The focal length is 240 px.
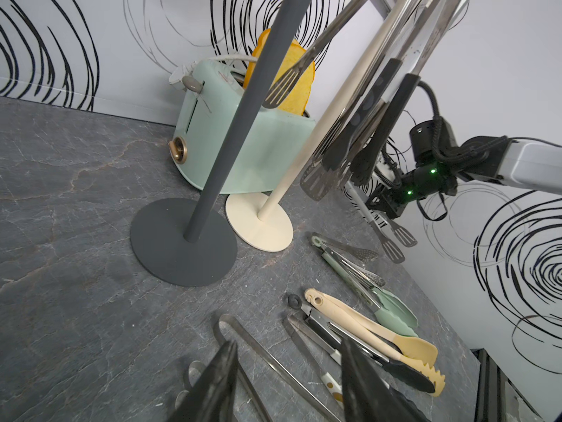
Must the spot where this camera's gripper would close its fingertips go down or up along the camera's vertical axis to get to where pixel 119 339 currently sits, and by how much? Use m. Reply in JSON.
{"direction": "down", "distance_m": 0.061}

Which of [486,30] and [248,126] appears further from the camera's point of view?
[486,30]

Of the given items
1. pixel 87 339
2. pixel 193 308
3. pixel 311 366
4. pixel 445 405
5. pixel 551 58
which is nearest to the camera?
pixel 87 339

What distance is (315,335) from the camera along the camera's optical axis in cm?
33.2

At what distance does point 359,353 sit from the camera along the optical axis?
0.263 ft

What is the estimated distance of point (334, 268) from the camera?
17.77 inches

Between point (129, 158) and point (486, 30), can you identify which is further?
point (486, 30)

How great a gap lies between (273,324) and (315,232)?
8.42 inches

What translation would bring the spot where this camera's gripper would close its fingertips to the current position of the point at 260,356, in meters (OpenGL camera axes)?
(-0.027, -0.111, -0.185)

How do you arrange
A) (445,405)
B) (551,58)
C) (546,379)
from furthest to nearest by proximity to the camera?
1. (546,379)
2. (551,58)
3. (445,405)

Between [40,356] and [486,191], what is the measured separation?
2.568 ft

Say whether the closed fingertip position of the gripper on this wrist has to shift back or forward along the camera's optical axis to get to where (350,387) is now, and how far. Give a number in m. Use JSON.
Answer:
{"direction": "back", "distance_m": 0.018}

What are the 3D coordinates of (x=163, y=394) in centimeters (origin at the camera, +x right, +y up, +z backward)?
(-10.6, -15.6, -21.5)

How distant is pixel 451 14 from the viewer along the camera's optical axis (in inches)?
8.78

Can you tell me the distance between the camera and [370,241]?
62.5cm

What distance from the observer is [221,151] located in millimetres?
247

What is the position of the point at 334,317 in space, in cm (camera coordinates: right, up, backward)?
(8.3, -15.5, -36.1)

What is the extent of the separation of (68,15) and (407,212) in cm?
78.2

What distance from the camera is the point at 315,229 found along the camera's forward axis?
523 millimetres

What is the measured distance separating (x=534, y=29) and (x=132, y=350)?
2.816 ft

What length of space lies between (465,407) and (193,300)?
508 millimetres

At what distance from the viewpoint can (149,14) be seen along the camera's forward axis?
0.38 meters

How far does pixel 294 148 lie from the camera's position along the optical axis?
0.43 m

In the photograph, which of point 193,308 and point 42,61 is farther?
point 42,61

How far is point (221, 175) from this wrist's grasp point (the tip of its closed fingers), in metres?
0.20

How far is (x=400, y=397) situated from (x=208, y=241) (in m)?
0.34

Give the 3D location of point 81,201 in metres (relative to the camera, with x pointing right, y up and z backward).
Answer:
(-0.238, 0.011, -0.289)
